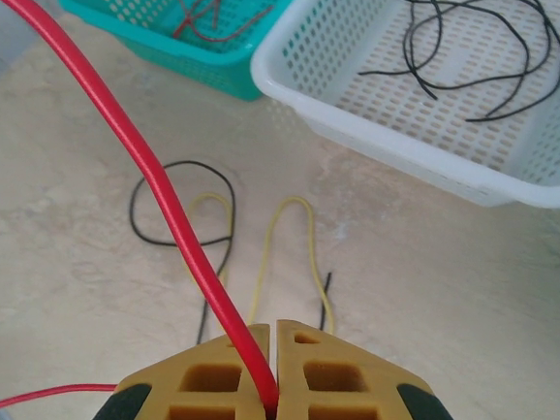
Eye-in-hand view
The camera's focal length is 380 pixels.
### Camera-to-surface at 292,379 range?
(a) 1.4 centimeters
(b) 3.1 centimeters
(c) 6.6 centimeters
c

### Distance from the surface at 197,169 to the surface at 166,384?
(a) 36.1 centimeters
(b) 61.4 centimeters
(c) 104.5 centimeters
a

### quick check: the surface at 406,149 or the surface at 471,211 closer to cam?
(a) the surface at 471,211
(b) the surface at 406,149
b

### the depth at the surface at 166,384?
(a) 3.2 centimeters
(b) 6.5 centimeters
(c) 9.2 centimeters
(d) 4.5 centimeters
b

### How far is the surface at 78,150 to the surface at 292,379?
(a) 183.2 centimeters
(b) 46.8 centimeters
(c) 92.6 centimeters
b

